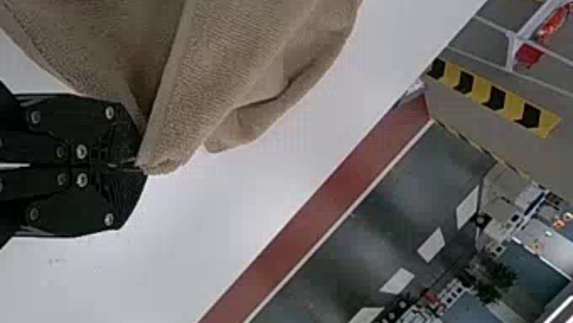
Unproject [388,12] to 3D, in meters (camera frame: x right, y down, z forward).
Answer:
(0.121, -0.178, 0.443)

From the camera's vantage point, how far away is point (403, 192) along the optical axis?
3816 mm

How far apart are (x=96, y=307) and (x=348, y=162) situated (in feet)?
7.430

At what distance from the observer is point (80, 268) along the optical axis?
14.32 inches

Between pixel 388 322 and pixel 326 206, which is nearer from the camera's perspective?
pixel 326 206

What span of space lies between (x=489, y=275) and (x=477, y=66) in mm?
11498

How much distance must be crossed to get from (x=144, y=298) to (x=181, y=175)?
204mm

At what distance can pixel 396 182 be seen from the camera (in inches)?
136.60

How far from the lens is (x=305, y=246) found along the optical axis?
3016 mm

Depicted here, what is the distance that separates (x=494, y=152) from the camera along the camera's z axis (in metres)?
2.578

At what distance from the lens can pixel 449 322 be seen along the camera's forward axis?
11.692m

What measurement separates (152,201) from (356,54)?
293mm

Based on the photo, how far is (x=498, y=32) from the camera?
83.26 inches

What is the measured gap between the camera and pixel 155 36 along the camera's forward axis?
250 mm

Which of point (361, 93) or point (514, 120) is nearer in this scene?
point (361, 93)

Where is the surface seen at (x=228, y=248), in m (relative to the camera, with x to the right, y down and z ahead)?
(-0.086, 0.127, 0.530)

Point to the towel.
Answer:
(243,56)

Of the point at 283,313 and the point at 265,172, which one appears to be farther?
the point at 283,313
